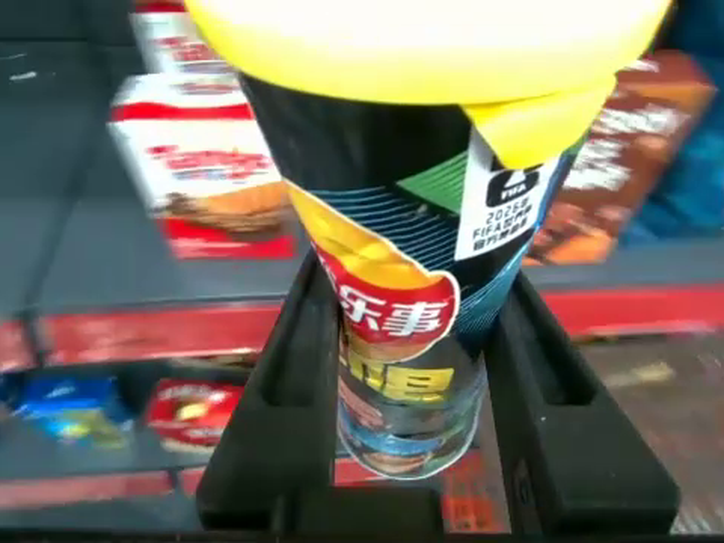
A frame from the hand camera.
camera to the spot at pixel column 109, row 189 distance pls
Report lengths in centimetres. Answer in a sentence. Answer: The depth of the spot at pixel column 109, row 189 is 45.2 centimetres.
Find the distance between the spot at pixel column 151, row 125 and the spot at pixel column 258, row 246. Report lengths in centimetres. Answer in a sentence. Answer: Measured in 3D, the distance from the spot at pixel column 151, row 125 to the spot at pixel column 258, row 246 is 12.0 centimetres.
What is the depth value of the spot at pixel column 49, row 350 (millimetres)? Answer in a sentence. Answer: The spot at pixel column 49, row 350 sits 390 millimetres from the camera.
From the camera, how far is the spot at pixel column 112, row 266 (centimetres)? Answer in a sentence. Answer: Measured from the camera, the spot at pixel column 112, row 266 is 40.2 centimetres away.
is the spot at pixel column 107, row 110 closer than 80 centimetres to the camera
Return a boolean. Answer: true
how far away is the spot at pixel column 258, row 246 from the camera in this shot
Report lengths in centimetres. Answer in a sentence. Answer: Seen from the camera, the spot at pixel column 258, row 246 lies at a depth of 38.2 centimetres.
